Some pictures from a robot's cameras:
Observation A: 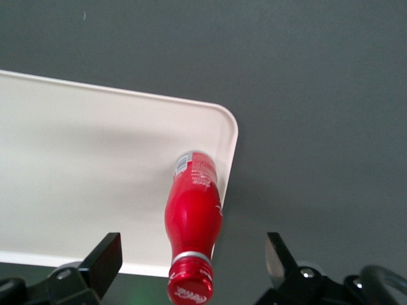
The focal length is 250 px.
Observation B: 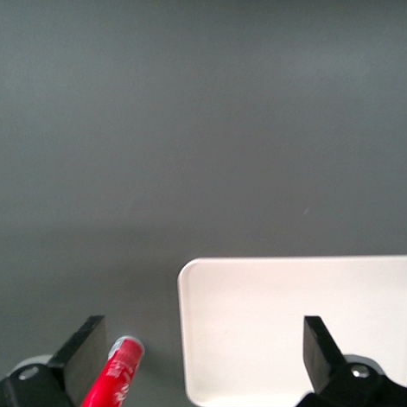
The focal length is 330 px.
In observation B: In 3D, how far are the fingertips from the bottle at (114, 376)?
38.8 centimeters
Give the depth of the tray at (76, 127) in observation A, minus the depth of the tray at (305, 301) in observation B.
-23.1 centimeters
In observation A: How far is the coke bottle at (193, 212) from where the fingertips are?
3.8 centimeters
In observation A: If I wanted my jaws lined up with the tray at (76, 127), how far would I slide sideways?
left 14.5 centimeters
